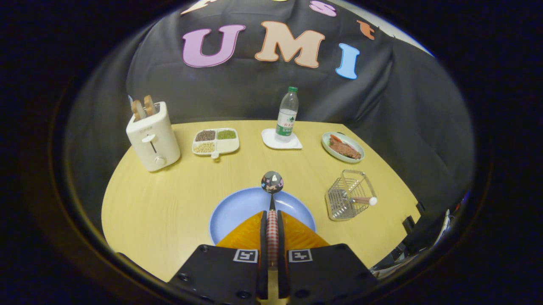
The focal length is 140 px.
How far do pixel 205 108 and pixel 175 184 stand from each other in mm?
491

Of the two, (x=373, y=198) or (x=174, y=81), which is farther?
(x=174, y=81)

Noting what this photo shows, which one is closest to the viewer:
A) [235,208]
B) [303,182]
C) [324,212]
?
[235,208]

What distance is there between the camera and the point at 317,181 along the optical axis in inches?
14.95

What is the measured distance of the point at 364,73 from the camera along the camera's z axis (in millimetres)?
597

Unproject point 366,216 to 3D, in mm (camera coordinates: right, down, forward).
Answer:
(247, 180, 282)

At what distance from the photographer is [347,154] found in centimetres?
48.0

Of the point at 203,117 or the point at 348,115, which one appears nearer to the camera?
the point at 203,117

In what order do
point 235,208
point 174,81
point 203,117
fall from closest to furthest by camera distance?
point 235,208, point 174,81, point 203,117

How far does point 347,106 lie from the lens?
0.771 metres

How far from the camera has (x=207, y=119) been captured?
64.0 centimetres

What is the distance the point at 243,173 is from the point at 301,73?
0.629 meters

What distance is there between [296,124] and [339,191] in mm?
490

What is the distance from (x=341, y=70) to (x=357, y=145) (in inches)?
20.49

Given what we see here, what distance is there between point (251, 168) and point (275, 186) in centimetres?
19.5

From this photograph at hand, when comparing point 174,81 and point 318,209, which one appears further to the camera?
point 174,81

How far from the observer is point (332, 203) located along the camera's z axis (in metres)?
0.286

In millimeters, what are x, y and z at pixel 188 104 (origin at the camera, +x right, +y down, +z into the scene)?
(-425, -307, 548)

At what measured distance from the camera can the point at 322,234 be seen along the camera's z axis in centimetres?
24.5

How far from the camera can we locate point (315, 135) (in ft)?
2.045

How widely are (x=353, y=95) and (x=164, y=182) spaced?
1.074 meters

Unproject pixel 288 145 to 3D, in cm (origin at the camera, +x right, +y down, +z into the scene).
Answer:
(5.2, -5.4, 50.2)

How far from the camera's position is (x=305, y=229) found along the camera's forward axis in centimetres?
10.0
